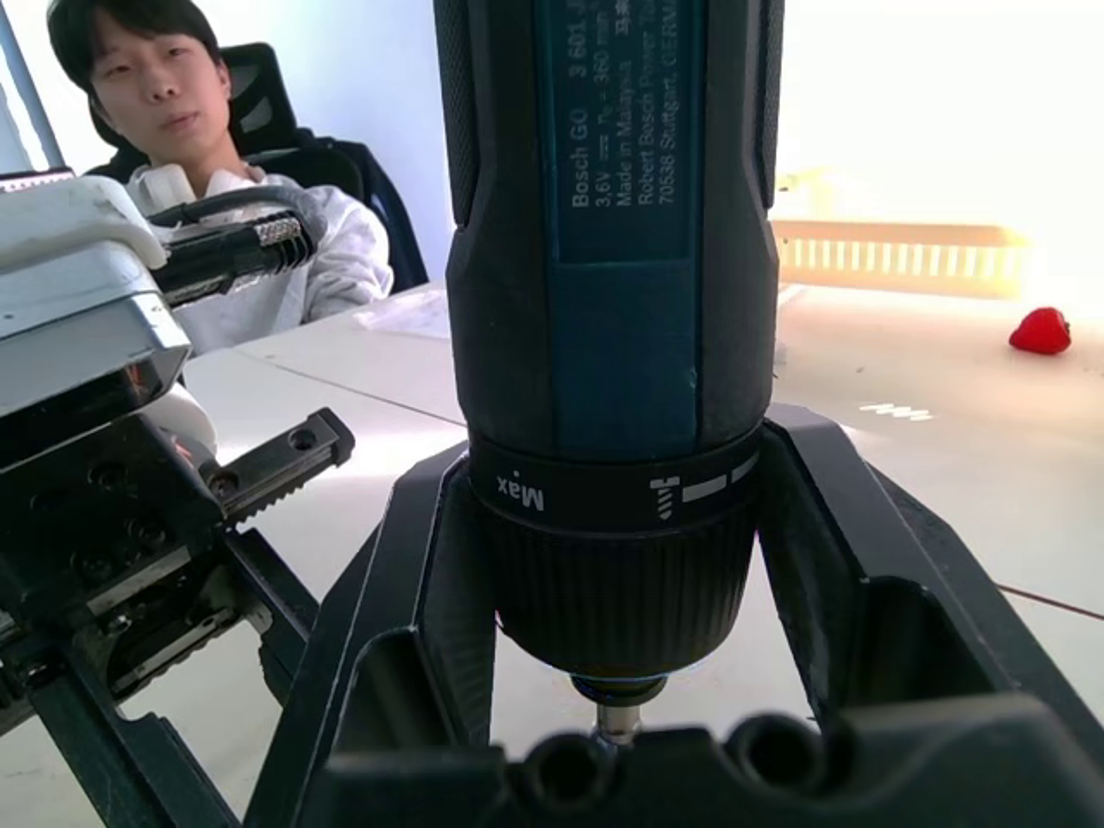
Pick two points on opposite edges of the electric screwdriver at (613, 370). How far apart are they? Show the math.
Physical size ≈ 3.5 cm
Edges: (456, 370), (770, 370)
Apparent size = 770 - 456 = 314 px
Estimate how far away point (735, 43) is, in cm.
6.1
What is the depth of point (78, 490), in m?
0.116
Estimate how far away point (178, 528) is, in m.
0.122
